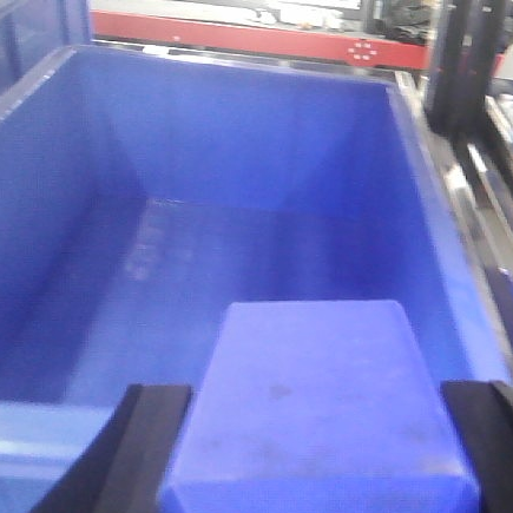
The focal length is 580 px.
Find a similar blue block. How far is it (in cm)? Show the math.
Position in the image: (316, 402)
Opposite edges: (181, 433), (454, 433)
Size in pixels = 454 - 181 = 273 px
Physical size ~ 3.9 cm
Depth = focal length * physical size / size in pixels = 580 * 3.9 / 273 = 8.3 cm
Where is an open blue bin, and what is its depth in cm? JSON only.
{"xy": [46, 236], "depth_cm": 54.8}
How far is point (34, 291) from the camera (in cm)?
52.5
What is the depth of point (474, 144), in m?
0.968
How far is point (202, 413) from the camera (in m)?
0.087
